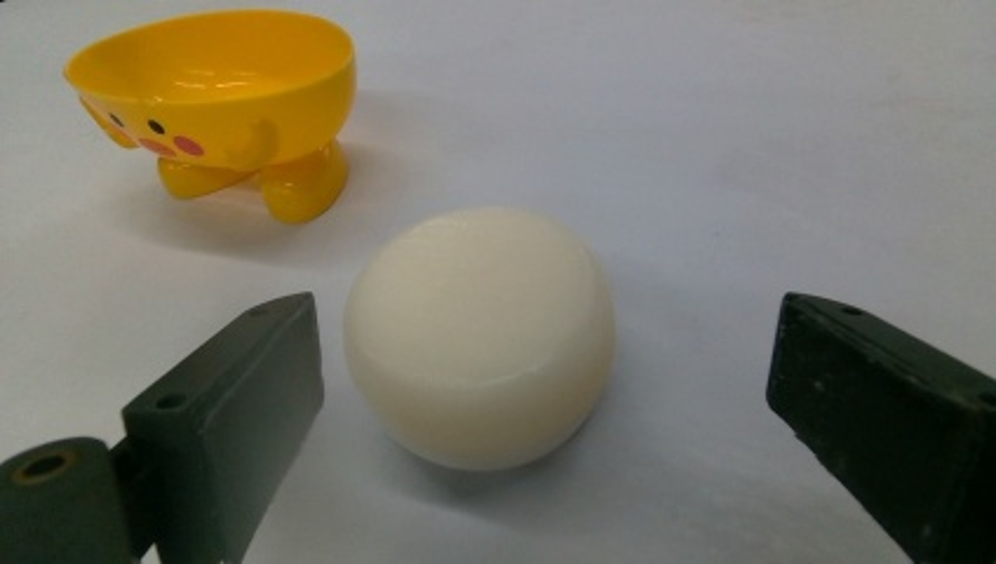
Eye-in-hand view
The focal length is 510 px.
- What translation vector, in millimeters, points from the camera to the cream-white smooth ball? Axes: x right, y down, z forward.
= (-3, 9, 112)
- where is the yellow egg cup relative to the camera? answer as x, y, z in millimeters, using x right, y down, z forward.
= (-146, -89, 221)
